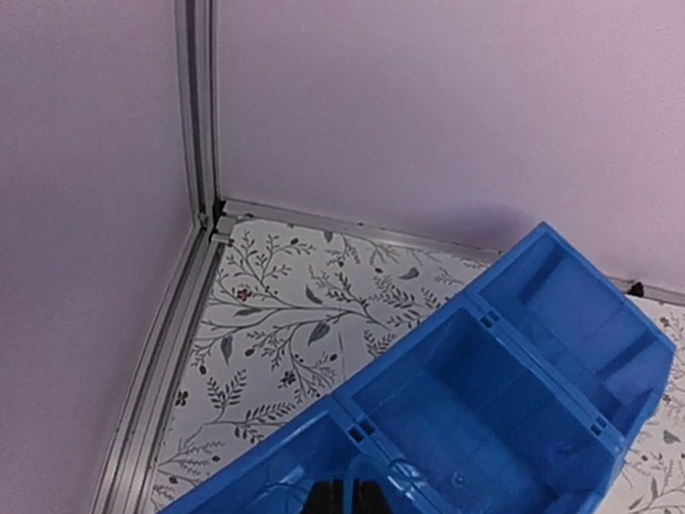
The surface at (x=286, y=136) lies at roughly 51.2 cm from the camera.
The surface at (x=34, y=224) lies at roughly 24.9 cm from the camera.
The surface at (x=152, y=186) lies at roughly 43.6 cm from the camera.
The surface at (x=261, y=434) lies at roughly 41.3 cm from the camera.
The surface at (x=382, y=191) lies at roughly 55.9 cm from the camera.
The surface at (x=36, y=277) lies at roughly 26.1 cm from the camera.
Relative to the camera, the surface at (x=177, y=471) sits at a depth of 38.0 cm.
